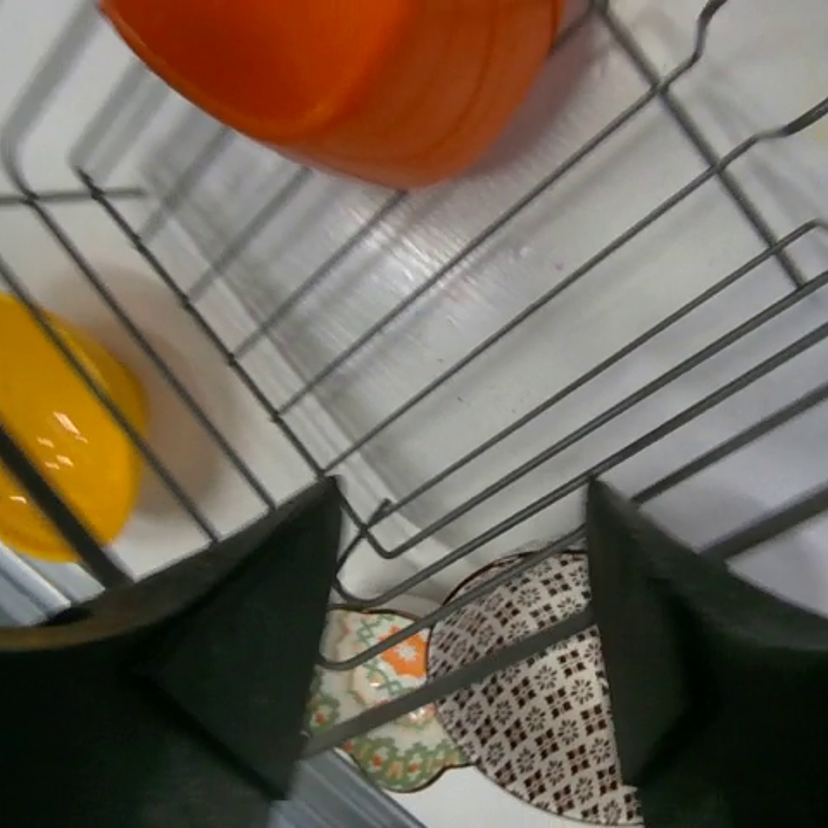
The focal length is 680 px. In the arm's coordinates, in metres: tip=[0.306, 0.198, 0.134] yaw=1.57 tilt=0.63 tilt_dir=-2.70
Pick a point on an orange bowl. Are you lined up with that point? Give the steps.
Orange bowl: at (352, 69)
Spot straight below the gripper: (568, 362)
Gap right in the image ~ -0.033 m
Gap up in the image ~ 0.090 m
Image right, in the arm's axes = (cos(yaw), sin(yaw)) = (cos(1.57), sin(1.57)) = (0.001, 1.000)
Image up, in the arm's axes = (-sin(yaw), cos(yaw)) = (-1.000, 0.001)
Move = gap right * image right + gap up * image up = -0.033 * (0.001, 1.000) + 0.090 * (-1.000, 0.001) = (-0.090, -0.033) m
Target = tip + move = (0.306, 0.198) + (-0.090, -0.033) = (0.216, 0.165) m
Length of the move = sqrt((-0.090)**2 + (-0.033)**2) = 0.096 m
Lined up (within 0.02 m)? 0.096 >= 0.02, so no
